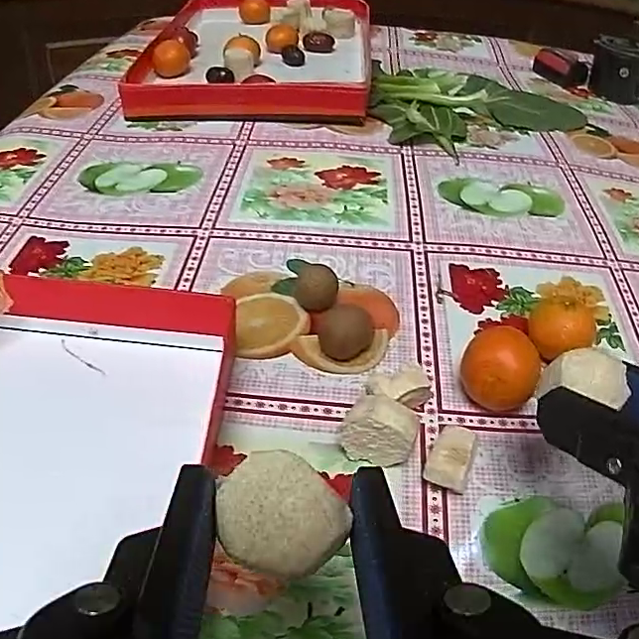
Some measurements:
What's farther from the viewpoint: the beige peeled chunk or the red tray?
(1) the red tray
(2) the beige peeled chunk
1

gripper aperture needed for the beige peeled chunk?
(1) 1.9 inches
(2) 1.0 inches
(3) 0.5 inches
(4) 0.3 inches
2

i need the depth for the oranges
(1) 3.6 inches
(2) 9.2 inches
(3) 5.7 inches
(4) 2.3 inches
2

